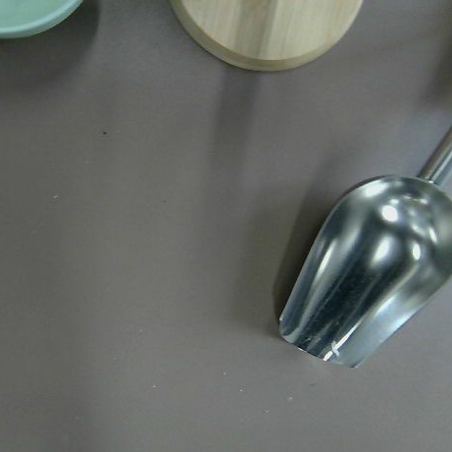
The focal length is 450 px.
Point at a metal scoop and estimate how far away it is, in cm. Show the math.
Pixel: (388, 245)
Edges: (355, 187), (448, 280)
Size in pixels = √((448 − 355)² + (280 − 187)²) = 132 px
Actual size ≈ 9.0 cm
Depth = focal length × actual size ÷ size in pixels = 450 × 9.0 ÷ 132 = 30.7 cm
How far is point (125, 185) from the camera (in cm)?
31.6
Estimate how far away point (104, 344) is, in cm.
32.7
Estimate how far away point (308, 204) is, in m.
0.328
